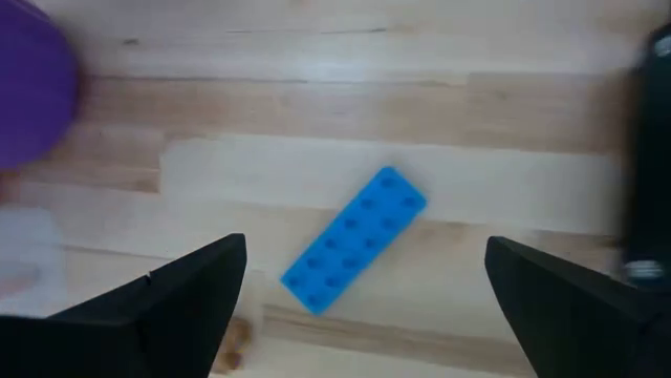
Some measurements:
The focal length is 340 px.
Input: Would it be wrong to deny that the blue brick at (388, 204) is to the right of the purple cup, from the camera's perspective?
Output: yes
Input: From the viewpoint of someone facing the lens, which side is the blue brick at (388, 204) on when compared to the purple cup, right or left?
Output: left
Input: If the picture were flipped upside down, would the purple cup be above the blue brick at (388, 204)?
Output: no
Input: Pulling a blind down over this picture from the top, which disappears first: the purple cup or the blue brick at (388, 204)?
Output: the purple cup
